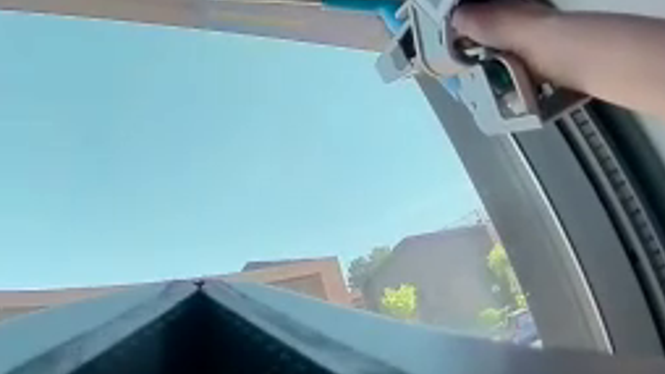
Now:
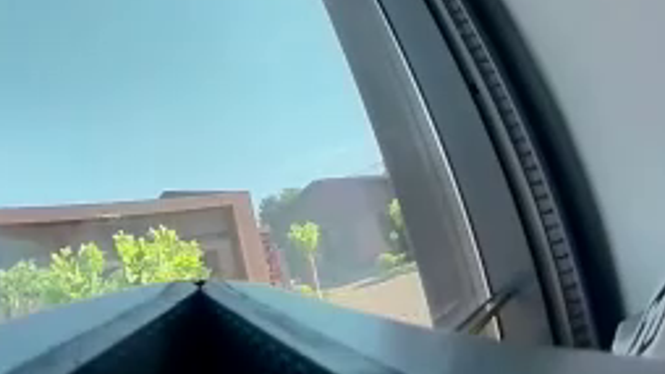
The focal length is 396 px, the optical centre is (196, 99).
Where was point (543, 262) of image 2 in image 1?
[659, 310]
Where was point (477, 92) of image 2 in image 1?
[574, 143]
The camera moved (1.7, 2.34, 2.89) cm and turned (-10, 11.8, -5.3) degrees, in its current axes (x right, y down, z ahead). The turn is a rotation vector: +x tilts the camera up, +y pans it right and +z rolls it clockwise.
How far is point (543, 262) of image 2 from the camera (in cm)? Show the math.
In image 1: (659, 310)
Lens distortion: too large to triangulate
Depth by eye ~ 30.5 cm
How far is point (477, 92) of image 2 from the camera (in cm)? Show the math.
In image 1: (574, 143)
Lens distortion: too large to triangulate
Depth by eye ~ 38.3 cm
